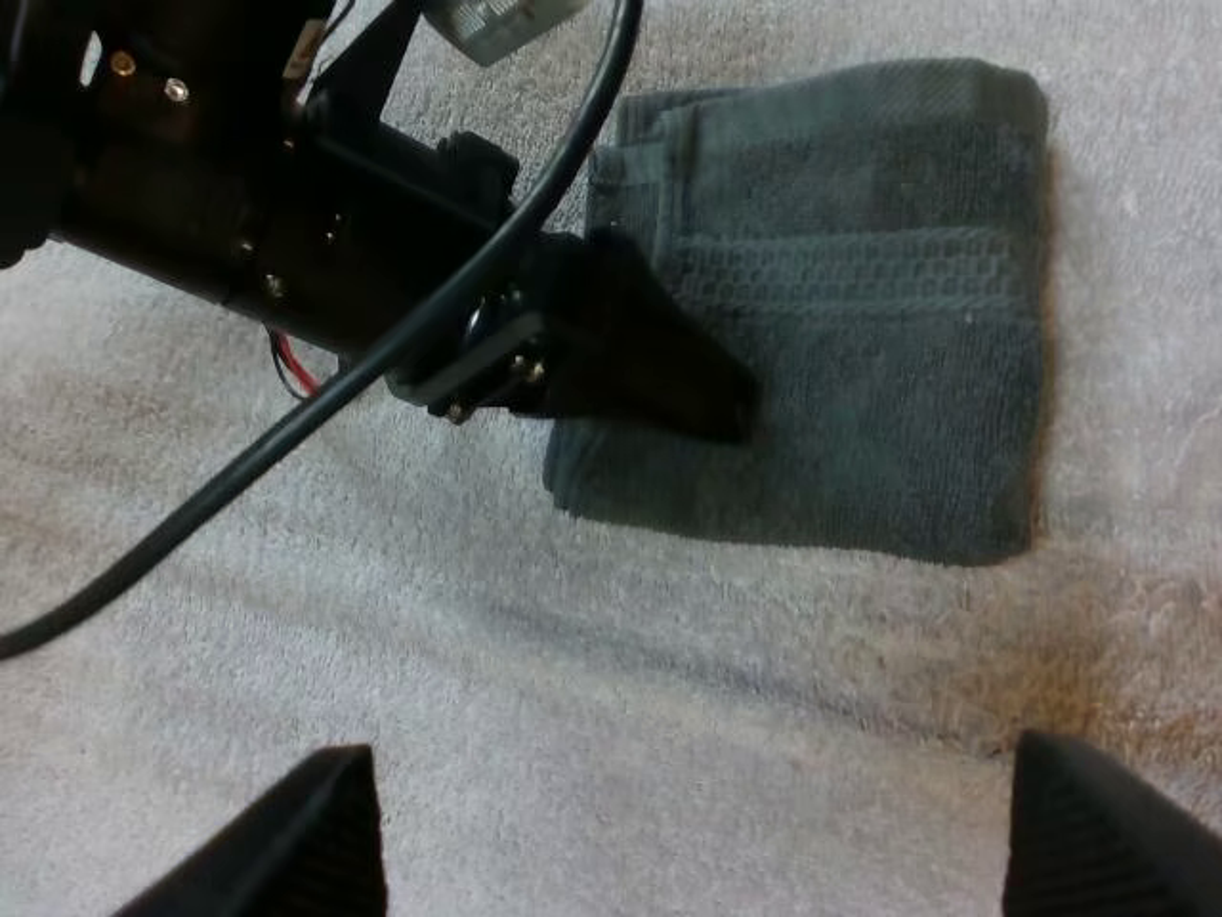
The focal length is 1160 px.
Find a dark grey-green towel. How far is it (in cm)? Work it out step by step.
Location: (846, 220)
Opposite edges: (784, 542), (819, 79)
Apparent size = sqrt((819 - 784)^2 + (542 - 79)^2) = 464 px
Real size: about 15.0 cm
Depth = focal length * real size / apparent size = 1160 * 15.0 / 464 = 37.5 cm
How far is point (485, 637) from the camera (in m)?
0.406
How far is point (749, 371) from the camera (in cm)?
36.8
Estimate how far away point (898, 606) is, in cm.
35.7
